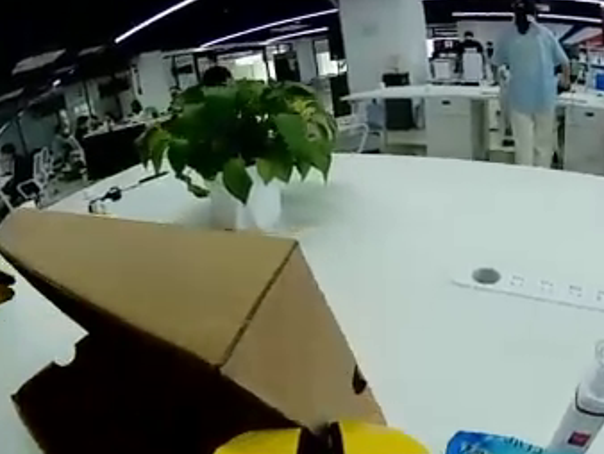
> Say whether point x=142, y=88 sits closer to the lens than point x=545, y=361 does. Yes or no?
no
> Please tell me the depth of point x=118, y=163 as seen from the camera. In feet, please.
Point x=118, y=163 lies at roughly 9 ft from the camera.
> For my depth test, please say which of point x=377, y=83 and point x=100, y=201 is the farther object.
Looking at point x=377, y=83 and point x=100, y=201, the one further back is point x=377, y=83.
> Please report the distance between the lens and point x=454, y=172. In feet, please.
Point x=454, y=172 has a depth from the camera of 3 ft.
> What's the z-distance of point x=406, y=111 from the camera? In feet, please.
Point x=406, y=111 is at a depth of 16 ft.
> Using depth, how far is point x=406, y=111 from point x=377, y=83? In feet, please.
The vector from point x=406, y=111 to point x=377, y=83 has a length of 3 ft.
